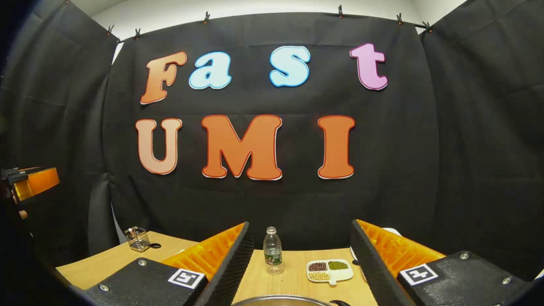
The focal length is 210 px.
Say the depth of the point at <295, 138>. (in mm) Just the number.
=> 873
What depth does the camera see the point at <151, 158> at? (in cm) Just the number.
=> 90.8
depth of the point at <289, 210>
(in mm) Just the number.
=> 876
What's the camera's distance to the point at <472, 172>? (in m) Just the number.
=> 0.585
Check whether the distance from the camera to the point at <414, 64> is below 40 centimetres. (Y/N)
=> N
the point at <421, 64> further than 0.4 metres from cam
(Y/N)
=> Y
